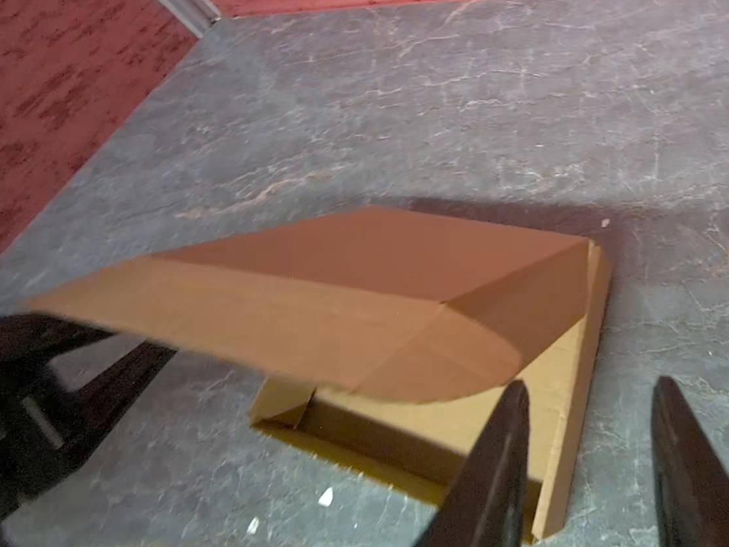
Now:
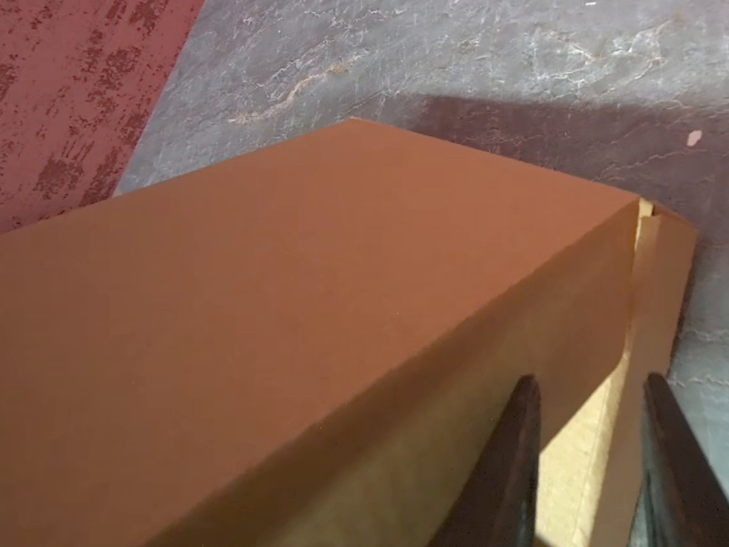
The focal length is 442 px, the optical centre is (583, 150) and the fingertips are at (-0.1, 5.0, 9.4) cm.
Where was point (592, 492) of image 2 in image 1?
[569, 397]
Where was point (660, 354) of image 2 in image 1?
[595, 331]
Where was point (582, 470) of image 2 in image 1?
[564, 384]
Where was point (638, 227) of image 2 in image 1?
[589, 251]
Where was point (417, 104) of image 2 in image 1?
[402, 203]
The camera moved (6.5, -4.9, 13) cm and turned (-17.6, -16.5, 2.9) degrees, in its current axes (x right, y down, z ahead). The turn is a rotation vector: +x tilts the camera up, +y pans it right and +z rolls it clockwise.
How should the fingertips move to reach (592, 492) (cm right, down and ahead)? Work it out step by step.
In image 1: (569, 397)
Lens distortion: small
Corrected for the turn = (569, 397) rotated by (17.6, 16.5, -2.9) degrees = (703, 243)
Disparity in y = 243 − 492 = -249 px
Pixels from centre = 243 − 150 = 93 px
Depth = (focal length × move down − pixels from centre × move ahead) ÷ disparity = (442 × (-4.9) − 93 × 13) ÷ (-249) = (-2165.8 − 1209) ÷ (-249) = -3374.8 ÷ (-249) = 13.6 cm
Right of the camera ≈ 0.3 cm
Down from the camera ≈ 9.9 cm
Offset = (right, down, depth) − fingertips = (0.3, 9.9, 13.6) − (-0.1, 5.0, 9.4) = (0.4, 4.9, 4.2) cm
If I closed now, would that point be between the fingertips? no
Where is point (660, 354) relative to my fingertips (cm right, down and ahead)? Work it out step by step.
In image 1: (595, 331)
Lens distortion: small
Corrected for the turn = (595, 331) rotated by (17.6, 16.5, -2.9) degrees = (728, 187)
Disparity in y = 187 − 354 = -167 px
Pixels from centre = 187 − 150 = 37 px
Depth = (focal length × move down − pixels from centre × move ahead) ÷ disparity = (442 × (-4.9) − 37 × 13) ÷ (-167) = (-2165.8 − 481) ÷ (-167) = -2646.8 ÷ (-167) = 15.8 cm
Right of the camera ≈ 2.8 cm
Down from the camera ≈ 6.9 cm
Offset = (right, down, depth) − fingertips = (2.8, 6.9, 15.8) − (-0.1, 5.0, 9.4) = (2.9, 1.9, 6.4) cm
If I closed now, would that point be between the fingertips? no
